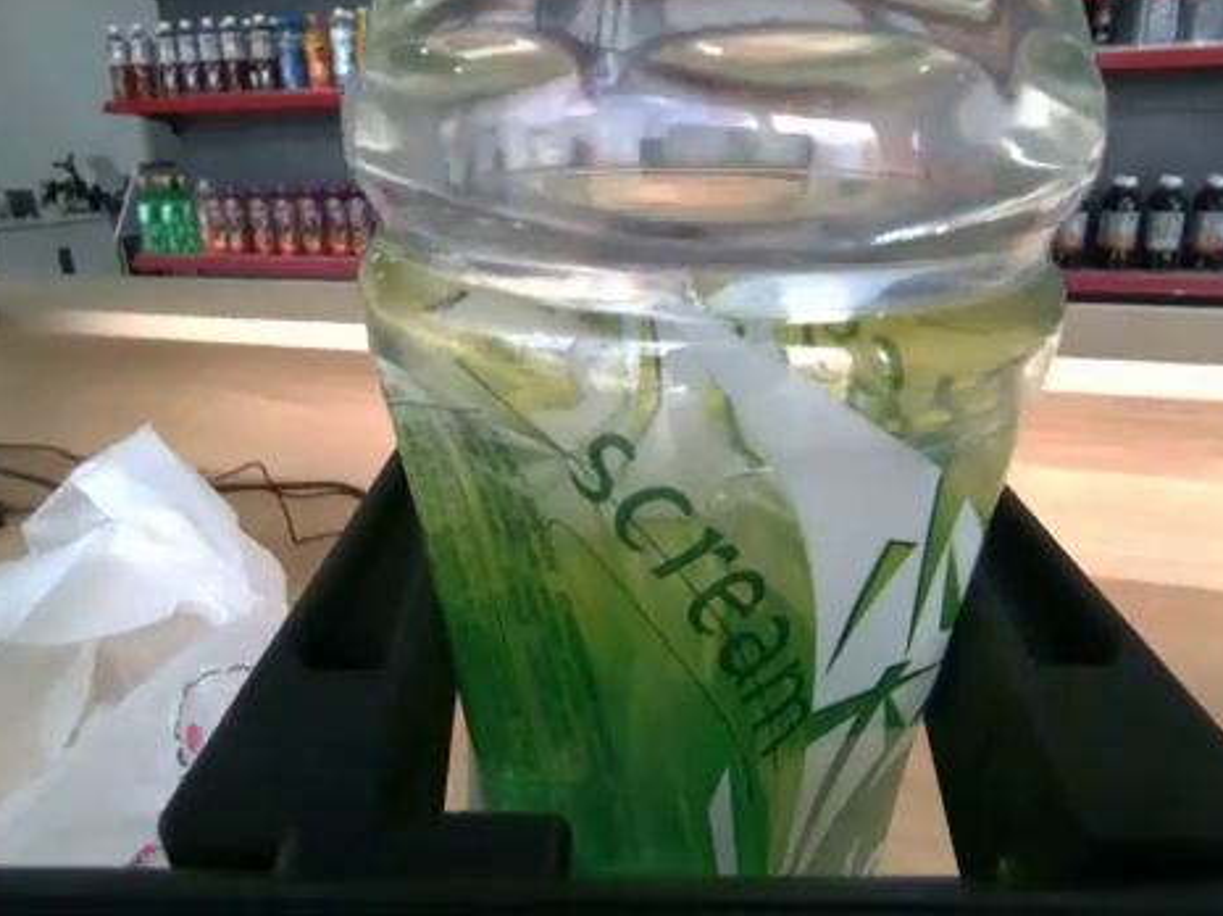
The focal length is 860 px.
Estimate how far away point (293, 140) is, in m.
2.29
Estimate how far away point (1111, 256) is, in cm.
181.3
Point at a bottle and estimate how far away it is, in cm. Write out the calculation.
Position in the image: (1211, 206)
Endpoints: (1208, 270), (1218, 173)
Apparent size = √((1218 - 1208)² + (270 - 173)²) = 98 px
Physical size ≈ 19.8 cm
Distance = focal length × physical size / apparent size = 860 × 19.8 / 98 = 173.8 cm
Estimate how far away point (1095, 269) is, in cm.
182.7
